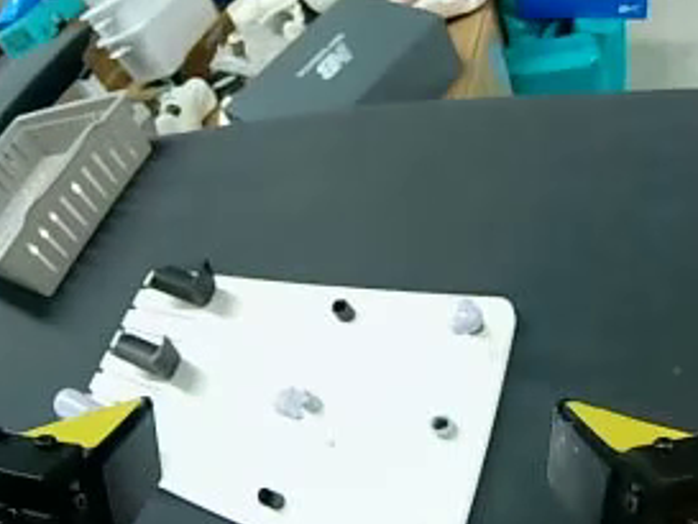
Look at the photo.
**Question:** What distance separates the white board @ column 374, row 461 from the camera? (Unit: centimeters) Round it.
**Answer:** about 27 centimeters

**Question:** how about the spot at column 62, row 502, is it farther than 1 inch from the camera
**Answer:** yes

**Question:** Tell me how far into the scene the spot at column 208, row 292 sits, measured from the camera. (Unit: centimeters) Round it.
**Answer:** about 37 centimeters

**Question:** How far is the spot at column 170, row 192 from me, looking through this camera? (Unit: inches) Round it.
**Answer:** about 20 inches

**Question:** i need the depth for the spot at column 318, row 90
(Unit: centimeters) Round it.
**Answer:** about 76 centimeters

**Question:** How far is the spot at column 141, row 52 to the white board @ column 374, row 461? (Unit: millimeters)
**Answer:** about 1782 millimeters

